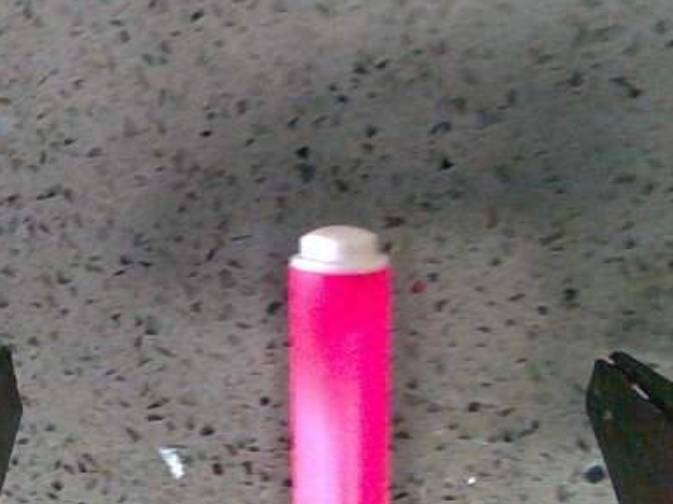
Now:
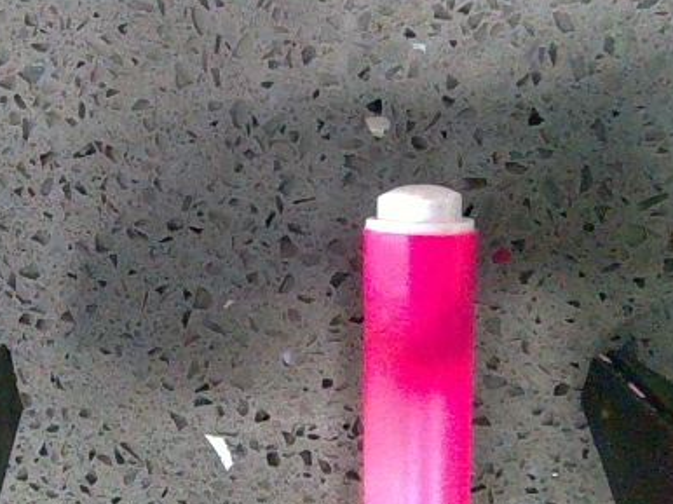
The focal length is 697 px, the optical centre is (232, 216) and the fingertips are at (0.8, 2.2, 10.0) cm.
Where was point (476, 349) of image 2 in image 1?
[394, 372]
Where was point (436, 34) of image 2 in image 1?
[357, 87]
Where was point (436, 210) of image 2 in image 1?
[349, 251]
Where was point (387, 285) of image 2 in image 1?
[309, 317]
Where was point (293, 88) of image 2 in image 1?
[229, 136]
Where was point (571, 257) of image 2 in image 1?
[481, 288]
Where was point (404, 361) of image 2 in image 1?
[325, 385]
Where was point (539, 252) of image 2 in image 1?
[452, 283]
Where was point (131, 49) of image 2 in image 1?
[86, 103]
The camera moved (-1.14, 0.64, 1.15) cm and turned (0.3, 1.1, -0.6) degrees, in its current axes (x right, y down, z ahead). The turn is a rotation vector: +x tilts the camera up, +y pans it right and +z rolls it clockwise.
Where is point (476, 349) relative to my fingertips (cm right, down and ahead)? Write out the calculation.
Match in image 1: (394, 372)
Lens distortion: small
Without the rotation = (394, 372) rotated by (-0.3, -1.1, 0.6) degrees = (378, 377)
Shift in x = 378 - 476 = -98 px
Pixels from centre = 378 - 232 = 146 px
Depth = (focal length * move right - pixels from centre * move ahead) / shift = (697 * (-1.14) - 146 * 1.15) / (-98) = (-794.58 - 167.9) / (-98) = -962.48 / (-98) = 9.8 cm
Right of the camera = (x - centre x) * depth / focal length = (476 - 232) * 9.8 / 697 = 3.4 cm
Down from the camera = (y - centre y) * depth / focal length = (349 - 216) * 9.8 / 697 = 1.9 cm
From the fingertips = (right, down, depth) - fingertips = (3.4, 1.9, 9.8) - (0.8, 2.2, 10.0) = (2.6, -0.3, -0.2) cm
Is that point where the fingertips would close? maybe
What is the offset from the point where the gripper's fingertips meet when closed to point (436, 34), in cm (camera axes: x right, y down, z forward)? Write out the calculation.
Match in image 1: (357, 87)
Lens distortion: small
Without the rotation = (357, 87) rotated by (-0.3, -1.1, 0.6) degrees = (344, 92)
Shift in x = 344 - 436 = -92 px
Pixels from centre = 344 - 232 = 112 px
Depth = (focal length * move right - pixels from centre * move ahead) / shift = (697 * (-1.14) - 112 * 1.15) / (-92) = (-794.58 - 128.8) / (-92) = -923.38 / (-92) = 10.0 cm
Right of the camera = (x - centre x) * depth / focal length = (436 - 232) * 10.0 / 697 = 2.9 cm
Down from the camera = (y - centre y) * depth / focal length = (34 - 216) * 10.0 / 697 = -2.6 cm
From the fingertips = (right, down, depth) - fingertips = (2.9, -2.6, 10.0) - (0.8, 2.2, 10.0) = (2.1, -4.8, 0.0) cm
Is that point where the fingertips would close? no
